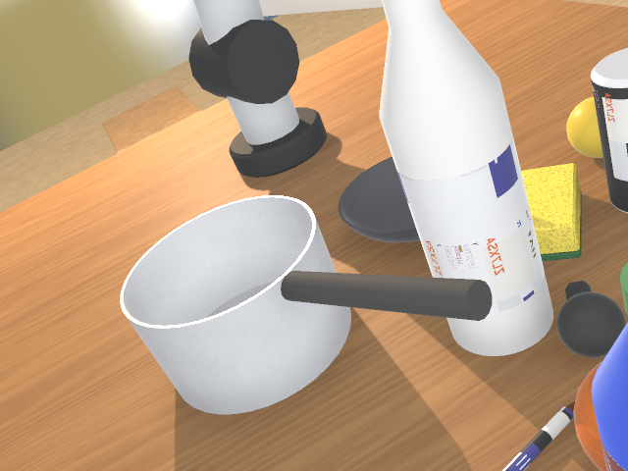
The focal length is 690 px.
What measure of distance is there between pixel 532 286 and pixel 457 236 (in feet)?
0.234

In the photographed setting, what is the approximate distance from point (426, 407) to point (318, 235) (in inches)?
6.06

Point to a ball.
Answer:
(590, 324)

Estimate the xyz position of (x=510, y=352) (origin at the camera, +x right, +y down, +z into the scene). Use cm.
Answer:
(13.9, 8.3, 48.5)

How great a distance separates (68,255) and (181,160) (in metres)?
0.232

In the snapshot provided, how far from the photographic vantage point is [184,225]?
2.041 feet

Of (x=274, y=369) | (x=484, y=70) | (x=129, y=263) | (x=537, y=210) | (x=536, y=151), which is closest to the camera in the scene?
(x=484, y=70)

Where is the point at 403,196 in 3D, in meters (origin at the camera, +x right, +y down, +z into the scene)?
(0.092, -0.040, 0.706)

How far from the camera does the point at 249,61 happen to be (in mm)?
806

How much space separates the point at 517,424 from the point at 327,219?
1.145 ft

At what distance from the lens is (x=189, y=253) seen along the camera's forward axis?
2.073ft

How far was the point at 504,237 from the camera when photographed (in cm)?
43.8

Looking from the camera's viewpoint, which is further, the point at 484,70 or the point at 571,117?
the point at 571,117

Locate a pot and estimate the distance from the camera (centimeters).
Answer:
(274, 322), 49.8 centimeters

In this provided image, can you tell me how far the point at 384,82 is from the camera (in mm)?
417

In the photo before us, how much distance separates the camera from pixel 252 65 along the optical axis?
80.9 cm

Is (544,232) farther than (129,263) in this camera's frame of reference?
No

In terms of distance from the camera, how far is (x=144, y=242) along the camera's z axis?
0.847 m

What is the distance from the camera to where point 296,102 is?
1068 millimetres
